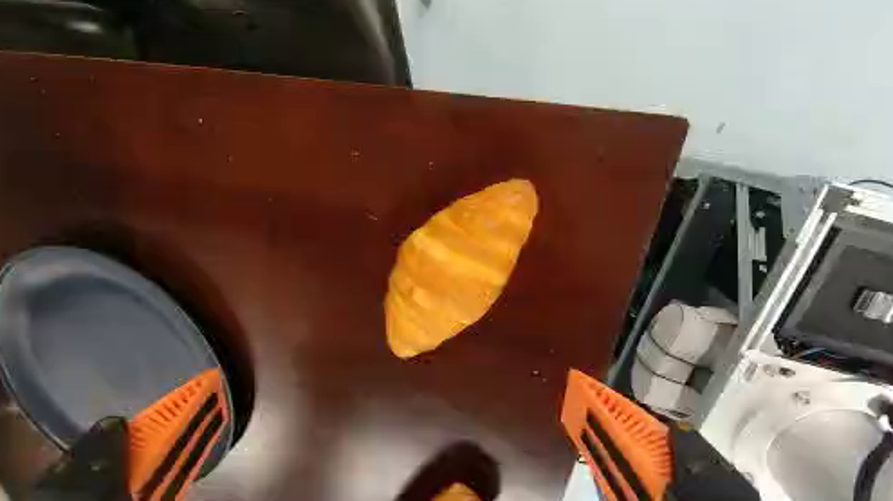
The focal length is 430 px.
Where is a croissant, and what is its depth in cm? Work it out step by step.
Location: (455, 264)
Edges: (387, 324), (536, 200)
Size in pixels = √((536 − 387)² + (324 − 200)²) = 194 px
True size ≈ 12.1 cm
Depth = focal length × true size ÷ size in pixels = 430 × 12.1 ÷ 194 = 26.8 cm
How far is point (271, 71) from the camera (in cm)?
57.0
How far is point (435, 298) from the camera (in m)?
0.261
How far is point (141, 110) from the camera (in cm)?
30.4
